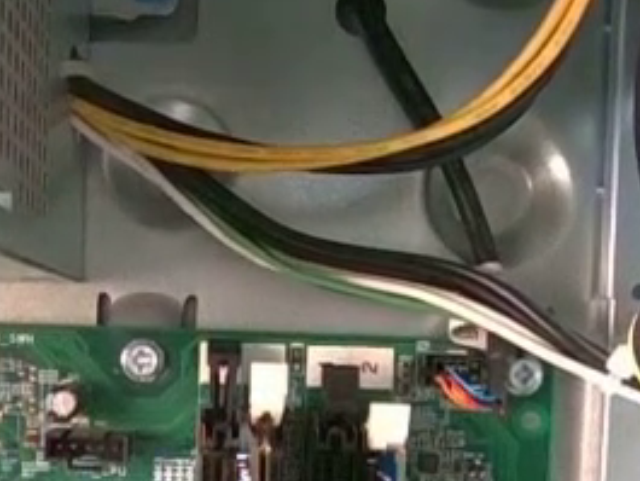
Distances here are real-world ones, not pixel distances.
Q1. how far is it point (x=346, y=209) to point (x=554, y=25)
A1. 59 millimeters

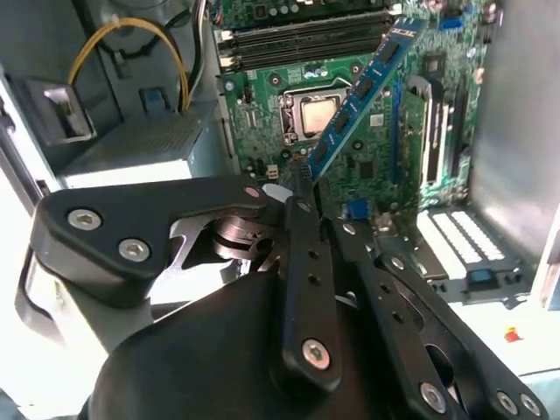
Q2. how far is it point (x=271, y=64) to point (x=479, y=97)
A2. 204 millimeters

